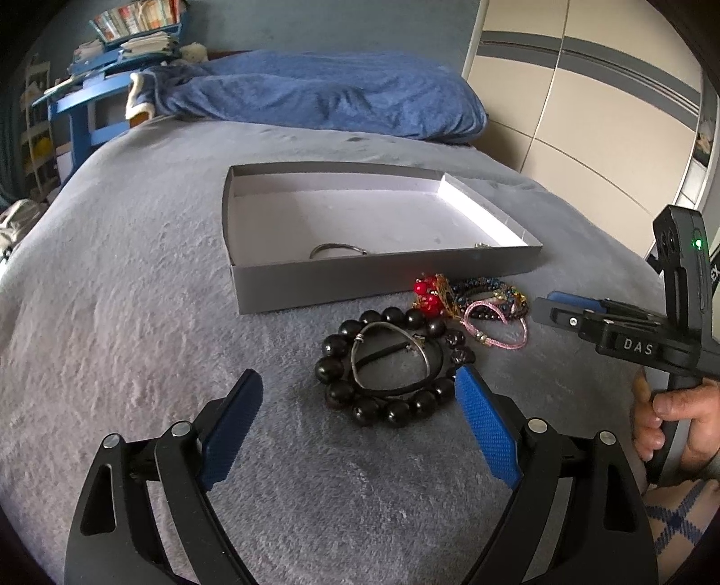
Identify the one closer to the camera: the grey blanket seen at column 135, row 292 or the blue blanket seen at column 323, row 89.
the grey blanket
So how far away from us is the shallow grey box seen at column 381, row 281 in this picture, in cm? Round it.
18cm
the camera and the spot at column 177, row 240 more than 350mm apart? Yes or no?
no
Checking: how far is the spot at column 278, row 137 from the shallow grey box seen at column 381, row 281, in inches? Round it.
21in
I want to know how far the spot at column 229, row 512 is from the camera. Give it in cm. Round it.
8cm
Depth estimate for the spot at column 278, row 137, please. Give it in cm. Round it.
53cm
